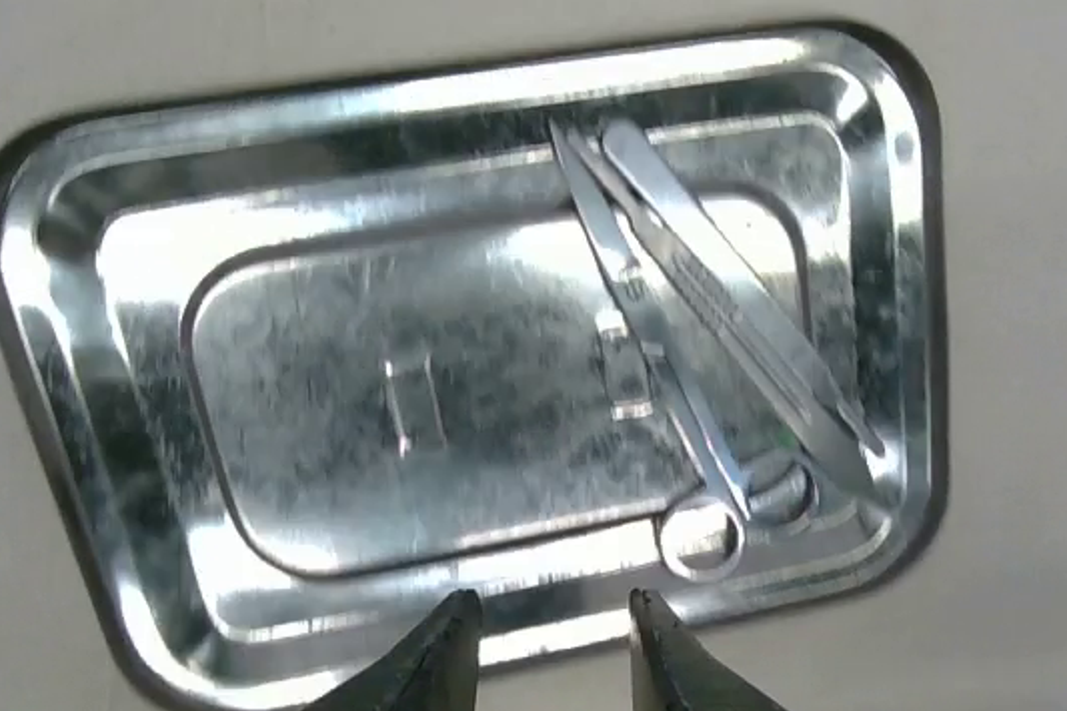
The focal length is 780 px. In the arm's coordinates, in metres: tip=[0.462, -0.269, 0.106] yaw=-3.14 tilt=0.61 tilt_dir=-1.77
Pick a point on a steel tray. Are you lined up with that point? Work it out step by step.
Steel tray: at (331, 385)
Spot straight below the gripper: (526, 485)
Offset right in the image ≈ -0.053 m
Offset up in the image ≈ 0.030 m
Image right, in the arm's axes = (cos(yaw), sin(yaw)) = (cos(-3.14), sin(-3.14)) = (-1.000, -0.002)
Image up, in the arm's axes = (-sin(yaw), cos(yaw)) = (0.002, -1.000)
Move = offset right × image right + offset up × image up = -0.053 × (-1.000, -0.002) + 0.030 × (0.002, -1.000) = (0.053, -0.030) m
Goal = tip + move = (0.462, -0.269) + (0.053, -0.030) = (0.515, -0.299) m
Length of the move = √(0.053² + (-0.030)²) = 0.061 m
Lined up (within 0.02 m)? 0.061 ≥ 0.02, so no
